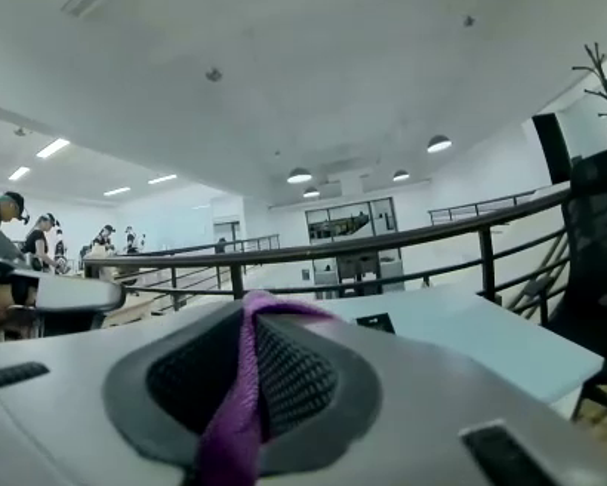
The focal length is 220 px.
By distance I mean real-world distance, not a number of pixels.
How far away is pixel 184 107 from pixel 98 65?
1417 mm

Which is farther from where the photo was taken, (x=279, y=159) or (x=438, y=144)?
(x=279, y=159)

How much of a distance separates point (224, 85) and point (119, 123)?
1683 millimetres

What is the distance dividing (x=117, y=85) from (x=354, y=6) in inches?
118.00

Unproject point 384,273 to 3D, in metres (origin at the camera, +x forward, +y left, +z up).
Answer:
(7.915, -2.763, -1.079)

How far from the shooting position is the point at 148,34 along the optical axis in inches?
55.36

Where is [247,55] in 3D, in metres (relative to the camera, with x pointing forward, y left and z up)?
(2.197, 0.619, 2.437)

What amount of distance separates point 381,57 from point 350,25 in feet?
2.66

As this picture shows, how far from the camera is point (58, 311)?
0.11 meters

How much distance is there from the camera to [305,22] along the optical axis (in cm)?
191.5

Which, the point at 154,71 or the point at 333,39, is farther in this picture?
the point at 333,39

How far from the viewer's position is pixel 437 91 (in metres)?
3.46

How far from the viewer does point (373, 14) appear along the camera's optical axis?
74.63 inches

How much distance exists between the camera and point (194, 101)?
2655 millimetres

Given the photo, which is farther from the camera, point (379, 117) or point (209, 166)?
point (379, 117)

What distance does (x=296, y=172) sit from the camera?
4320mm

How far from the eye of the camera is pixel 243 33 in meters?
1.85

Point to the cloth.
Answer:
[234, 425]
